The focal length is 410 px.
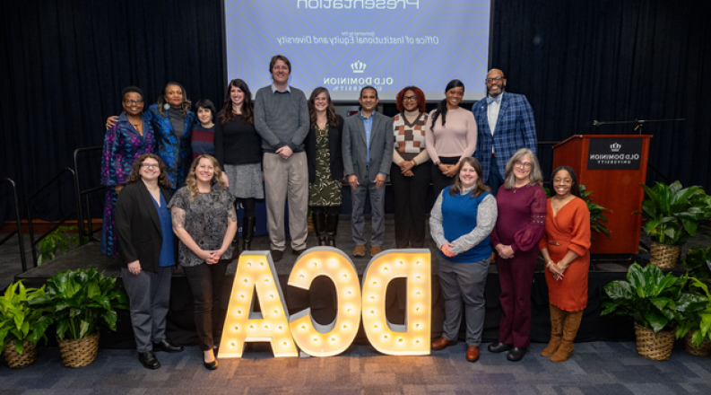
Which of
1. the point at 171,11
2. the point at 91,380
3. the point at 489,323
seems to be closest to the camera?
the point at 91,380

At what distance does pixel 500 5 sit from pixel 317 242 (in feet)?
13.4

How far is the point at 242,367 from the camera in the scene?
263 cm

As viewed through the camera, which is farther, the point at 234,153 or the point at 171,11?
the point at 171,11

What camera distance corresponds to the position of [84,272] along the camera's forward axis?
2.67 meters

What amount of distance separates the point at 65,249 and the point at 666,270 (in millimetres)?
5167

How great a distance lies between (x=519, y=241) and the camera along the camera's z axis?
8.12 feet

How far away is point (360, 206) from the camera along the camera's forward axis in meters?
3.32

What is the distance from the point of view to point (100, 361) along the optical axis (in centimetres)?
275

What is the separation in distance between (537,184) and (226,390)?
2198mm

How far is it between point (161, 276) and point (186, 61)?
381cm

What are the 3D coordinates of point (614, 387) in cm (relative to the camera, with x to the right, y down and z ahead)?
(150, 110, 240)

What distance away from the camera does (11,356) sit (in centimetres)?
264

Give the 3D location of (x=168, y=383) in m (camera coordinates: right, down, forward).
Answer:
(-1.11, 1.10, 2.45)

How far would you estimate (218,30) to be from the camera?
5.42 metres

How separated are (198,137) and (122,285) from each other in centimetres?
123

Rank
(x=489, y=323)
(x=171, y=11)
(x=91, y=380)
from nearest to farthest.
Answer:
(x=91, y=380) < (x=489, y=323) < (x=171, y=11)

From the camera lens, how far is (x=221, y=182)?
2553 millimetres

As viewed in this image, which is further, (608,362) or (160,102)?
(160,102)

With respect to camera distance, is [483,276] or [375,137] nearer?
[483,276]

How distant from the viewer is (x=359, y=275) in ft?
9.84

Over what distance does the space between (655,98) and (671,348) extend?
439 centimetres

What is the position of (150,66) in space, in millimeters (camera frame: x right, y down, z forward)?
(-2729, -1734, 5508)
